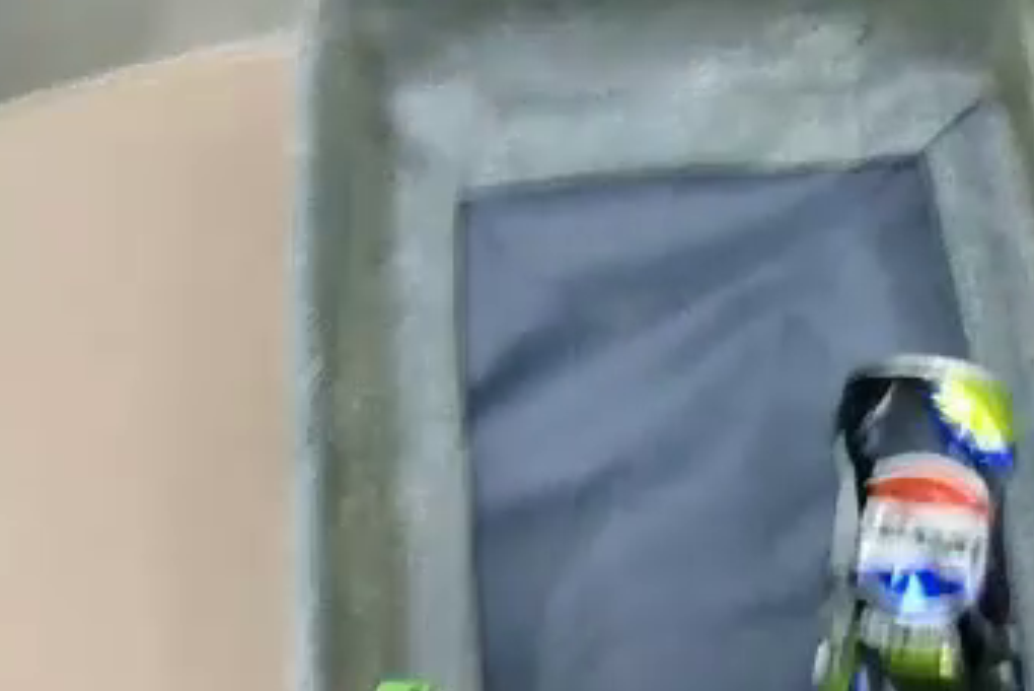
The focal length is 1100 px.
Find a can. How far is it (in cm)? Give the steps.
Position in the image: (919, 665)
Edge pixels: (831, 554), (1002, 554)
Apparent size = 1002 − 831 = 171 px
Physical size ≈ 4.7 cm
Distance from the camera = focal length × physical size / apparent size = 1100 × 4.7 / 171 = 30.2 cm
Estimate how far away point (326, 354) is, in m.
0.273
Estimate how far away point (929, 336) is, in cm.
35.3
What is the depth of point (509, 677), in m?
0.321
